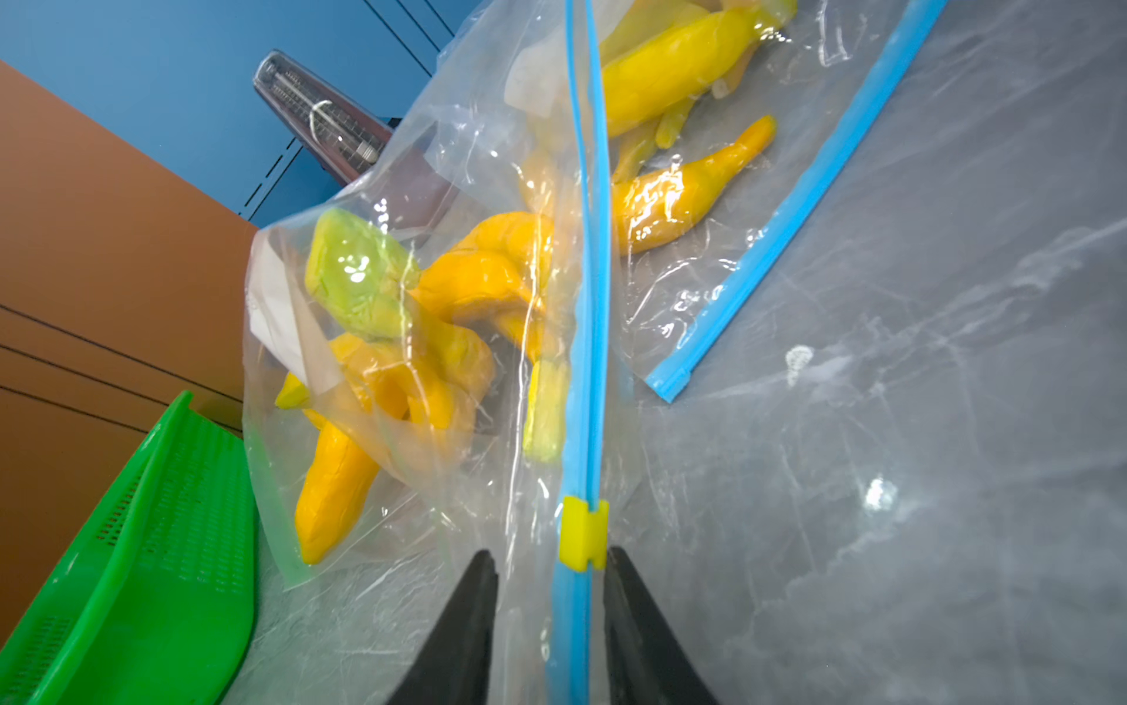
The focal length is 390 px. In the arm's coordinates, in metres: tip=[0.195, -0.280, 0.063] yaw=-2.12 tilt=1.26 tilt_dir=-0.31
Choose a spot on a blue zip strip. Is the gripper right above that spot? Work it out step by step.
Blue zip strip: pixel (671, 373)
Spot straight below the gripper: (651, 604)
Error right in the picture ≈ 0.025 m
Error up in the picture ≈ 0.070 m
Picture right, in the arm's axes = (cos(yaw), sin(yaw)) = (cos(-2.12), sin(-2.12)) = (-0.522, -0.853)
Picture up, in the arm's axes = (-sin(yaw), cos(yaw)) = (0.853, -0.522)
Move = error right × picture right + error up × picture up = 0.025 × (-0.522, -0.853) + 0.070 × (0.853, -0.522) = (0.047, -0.058) m
Goal = tip + move = (0.195, -0.280) + (0.047, -0.058) = (0.242, -0.338) m
Distance to move = √(0.047² + (-0.058)²) = 0.075 m
Lined up (within 0.02 m)? 0.075 ≥ 0.02, so no
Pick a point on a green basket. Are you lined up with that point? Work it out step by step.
Green basket: pixel (135, 627)
Spot straight below the gripper: (651, 604)
Error right in the picture ≈ -0.287 m
Error up in the picture ≈ 0.009 m (measured parallel to the ground, though from here the point appears below the landing spot)
Picture right, in the arm's axes = (cos(yaw), sin(yaw)) = (cos(-2.12), sin(-2.12)) = (-0.522, -0.853)
Picture up, in the arm's axes = (-sin(yaw), cos(yaw)) = (0.853, -0.522)
Move = error right × picture right + error up × picture up = -0.287 × (-0.522, -0.853) + 0.009 × (0.853, -0.522) = (0.157, 0.240) m
Goal = tip + move = (0.195, -0.280) + (0.157, 0.240) = (0.352, -0.040) m
Distance to move = √(0.157² + 0.240²) = 0.287 m
Lined up (within 0.02 m)? 0.287 ≥ 0.02, so no
